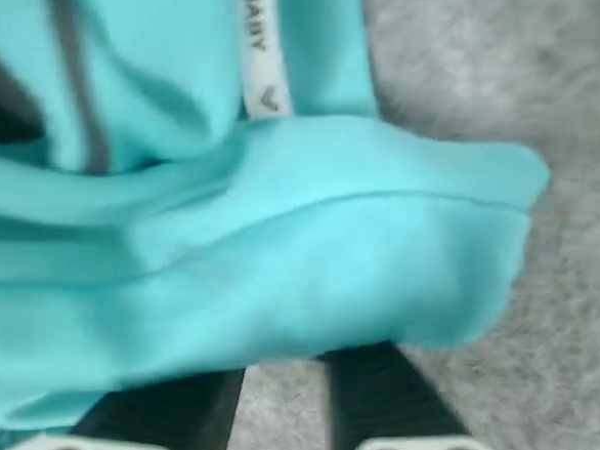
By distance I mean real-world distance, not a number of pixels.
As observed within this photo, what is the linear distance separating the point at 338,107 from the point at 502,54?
3.7 cm

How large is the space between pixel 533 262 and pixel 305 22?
82 mm

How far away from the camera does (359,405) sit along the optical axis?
0.09m

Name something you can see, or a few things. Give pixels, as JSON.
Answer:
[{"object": "white neck label", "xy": [262, 53]}]

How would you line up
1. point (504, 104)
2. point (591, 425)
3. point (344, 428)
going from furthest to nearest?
point (591, 425) > point (504, 104) > point (344, 428)

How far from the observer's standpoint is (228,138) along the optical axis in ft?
0.32

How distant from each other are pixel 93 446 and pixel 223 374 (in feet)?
0.11

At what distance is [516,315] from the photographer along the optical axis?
0.12 metres

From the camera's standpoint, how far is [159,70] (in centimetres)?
9.4

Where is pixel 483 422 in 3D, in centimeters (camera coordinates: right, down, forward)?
(5.5, 6.0, 13.9)

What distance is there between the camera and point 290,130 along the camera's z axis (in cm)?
9.7

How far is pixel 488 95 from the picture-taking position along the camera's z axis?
0.338 feet

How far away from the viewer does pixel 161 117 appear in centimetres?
9.8

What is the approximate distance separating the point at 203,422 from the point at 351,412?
0.090 ft

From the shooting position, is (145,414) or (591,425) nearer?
(145,414)

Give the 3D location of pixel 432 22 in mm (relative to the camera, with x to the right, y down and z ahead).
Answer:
(28, -42, 97)

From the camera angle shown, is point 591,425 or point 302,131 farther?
point 591,425

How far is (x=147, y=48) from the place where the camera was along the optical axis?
93 millimetres
